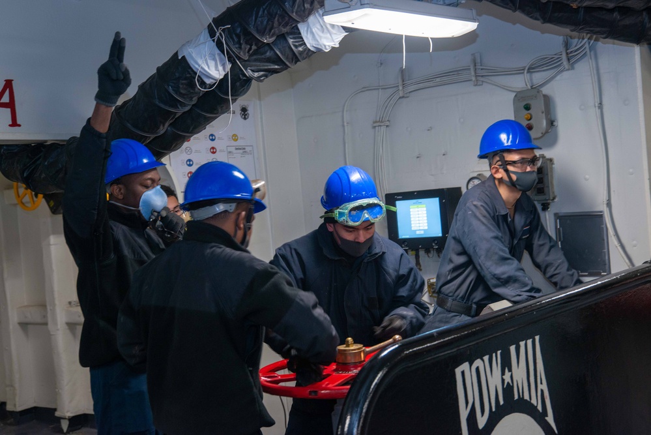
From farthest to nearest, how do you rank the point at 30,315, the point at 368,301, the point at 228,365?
the point at 30,315 → the point at 368,301 → the point at 228,365

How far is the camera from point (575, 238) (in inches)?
155

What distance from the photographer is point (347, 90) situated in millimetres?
4941

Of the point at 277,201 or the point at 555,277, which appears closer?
the point at 555,277

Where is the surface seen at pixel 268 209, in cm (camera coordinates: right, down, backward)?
(-45, -6, -484)

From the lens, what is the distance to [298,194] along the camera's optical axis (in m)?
5.17

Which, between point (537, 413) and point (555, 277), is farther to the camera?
point (555, 277)

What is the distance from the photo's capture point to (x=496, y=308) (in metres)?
3.98

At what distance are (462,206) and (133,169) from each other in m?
1.68

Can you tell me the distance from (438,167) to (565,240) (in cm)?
106

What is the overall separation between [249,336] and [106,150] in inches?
37.2

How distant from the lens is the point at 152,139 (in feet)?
11.3

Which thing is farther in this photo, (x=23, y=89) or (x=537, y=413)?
(x=23, y=89)

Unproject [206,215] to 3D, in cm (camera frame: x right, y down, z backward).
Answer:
(-38, -1, -197)

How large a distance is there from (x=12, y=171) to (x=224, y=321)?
2.56 m

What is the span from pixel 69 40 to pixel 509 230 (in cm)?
272

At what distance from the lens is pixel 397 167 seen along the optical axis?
4781 millimetres

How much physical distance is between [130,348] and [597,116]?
10.3 ft

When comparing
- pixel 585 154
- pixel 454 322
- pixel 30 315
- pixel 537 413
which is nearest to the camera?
pixel 537 413

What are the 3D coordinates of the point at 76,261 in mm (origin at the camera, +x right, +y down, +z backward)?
(-943, 168, -2354)

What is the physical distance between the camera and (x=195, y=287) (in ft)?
5.85

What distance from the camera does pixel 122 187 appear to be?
259 cm

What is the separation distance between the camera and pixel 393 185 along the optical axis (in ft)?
15.8
